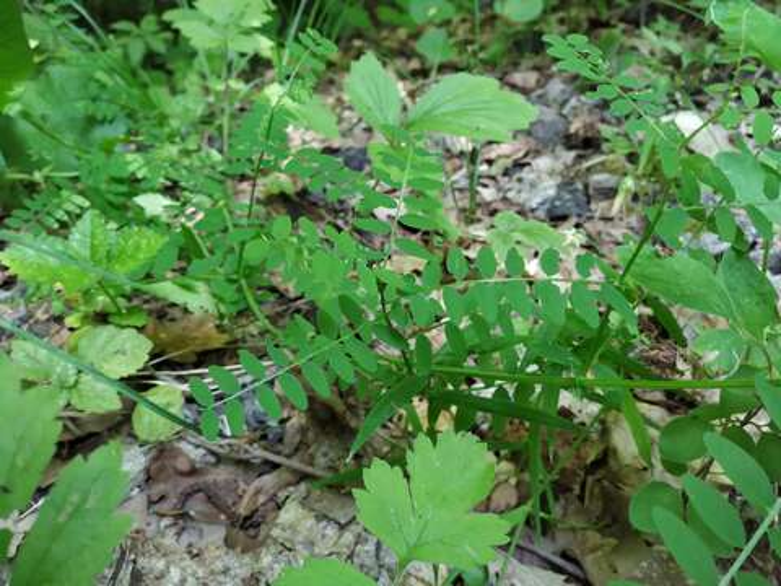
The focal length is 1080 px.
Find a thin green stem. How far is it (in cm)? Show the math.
Location: (594, 381)
Edges: (431, 368), (780, 381)
Size in pixels = sqrt((780 - 431)^2 + (381 - 368)^2) = 349 px
Real size ≈ 15.3 cm
Distance from the camera = focal length * real size / size in pixels = 1080 * 15.3 / 349 = 47.3 cm
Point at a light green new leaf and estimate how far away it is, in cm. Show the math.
Location: (433, 503)
Edges: (355, 490), (508, 526)
Size in pixels = sqrt((508 - 355)^2 + (526 - 490)^2) = 157 px
Real size ≈ 6.1 cm
Distance from the camera = focal length * real size / size in pixels = 1080 * 6.1 / 157 = 42.0 cm
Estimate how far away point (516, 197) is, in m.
0.839
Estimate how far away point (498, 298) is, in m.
0.475
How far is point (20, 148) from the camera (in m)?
0.759
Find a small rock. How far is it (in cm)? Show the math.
Location: (565, 204)
Edges: (534, 214), (584, 194)
Size in pixels = sqrt((584 - 534)^2 + (214 - 194)^2) = 54 px
Real size ≈ 4.1 cm
Distance from the camera = focal length * real size / size in pixels = 1080 * 4.1 / 54 = 82.0 cm
